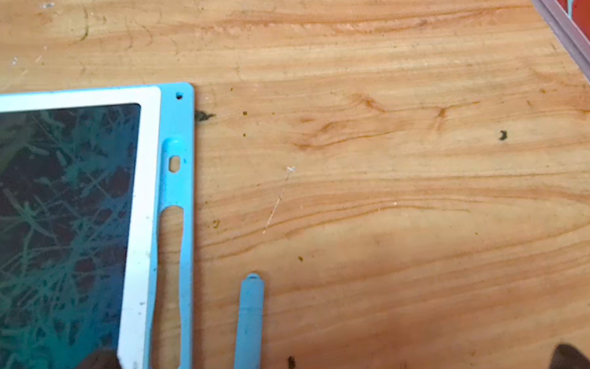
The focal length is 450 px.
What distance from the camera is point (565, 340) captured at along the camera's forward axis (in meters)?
0.175

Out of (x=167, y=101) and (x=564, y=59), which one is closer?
(x=167, y=101)

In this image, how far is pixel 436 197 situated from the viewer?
20.7 centimetres

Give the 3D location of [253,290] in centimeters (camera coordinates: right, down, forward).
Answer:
(-1.5, 3.7, 18.1)

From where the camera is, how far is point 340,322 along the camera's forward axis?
17.7 cm

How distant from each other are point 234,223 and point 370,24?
15.0 centimetres

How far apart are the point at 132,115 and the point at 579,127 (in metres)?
0.236

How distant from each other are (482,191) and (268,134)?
107 millimetres

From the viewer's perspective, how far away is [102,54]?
0.246m

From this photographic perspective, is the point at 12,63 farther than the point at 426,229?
Yes

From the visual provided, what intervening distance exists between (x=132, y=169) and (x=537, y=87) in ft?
0.737

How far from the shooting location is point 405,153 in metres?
0.220

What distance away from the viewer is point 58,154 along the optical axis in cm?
20.8

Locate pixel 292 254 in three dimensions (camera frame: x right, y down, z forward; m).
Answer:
(0.000, 0.026, 0.191)

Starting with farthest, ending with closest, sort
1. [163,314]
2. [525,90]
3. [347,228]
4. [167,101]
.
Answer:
[525,90], [167,101], [347,228], [163,314]

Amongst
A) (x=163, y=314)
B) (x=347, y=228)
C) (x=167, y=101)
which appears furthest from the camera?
(x=167, y=101)

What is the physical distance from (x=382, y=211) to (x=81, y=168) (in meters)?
0.133

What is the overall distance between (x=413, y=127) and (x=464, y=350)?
0.102 meters

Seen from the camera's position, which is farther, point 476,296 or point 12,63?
point 12,63

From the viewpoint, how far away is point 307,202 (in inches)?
7.99

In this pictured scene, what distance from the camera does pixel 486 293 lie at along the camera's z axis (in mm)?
184

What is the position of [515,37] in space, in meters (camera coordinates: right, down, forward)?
(0.145, -0.090, 0.273)

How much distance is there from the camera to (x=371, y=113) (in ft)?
0.762
